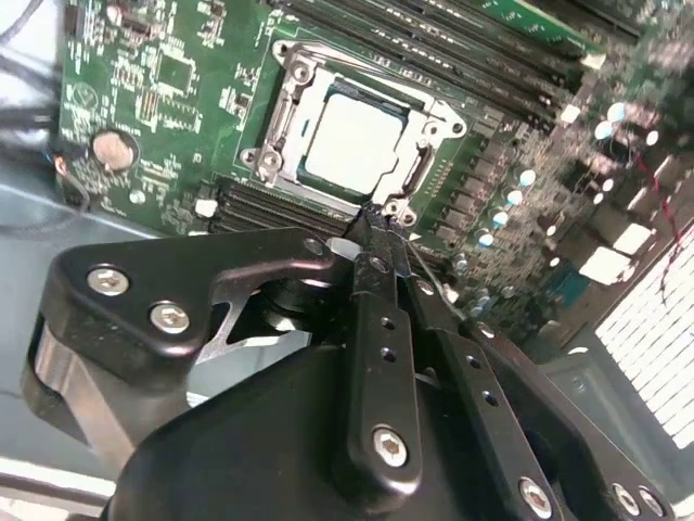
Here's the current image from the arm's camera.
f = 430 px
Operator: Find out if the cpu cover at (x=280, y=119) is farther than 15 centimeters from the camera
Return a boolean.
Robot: True
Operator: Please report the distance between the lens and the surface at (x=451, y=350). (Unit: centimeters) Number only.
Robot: 9.3
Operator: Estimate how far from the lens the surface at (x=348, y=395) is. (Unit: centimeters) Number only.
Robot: 7.0
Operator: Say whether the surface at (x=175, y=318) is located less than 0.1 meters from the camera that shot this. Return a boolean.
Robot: True
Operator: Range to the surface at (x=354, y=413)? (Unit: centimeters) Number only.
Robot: 6.5
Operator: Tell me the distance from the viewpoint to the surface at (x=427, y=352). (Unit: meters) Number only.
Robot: 0.100
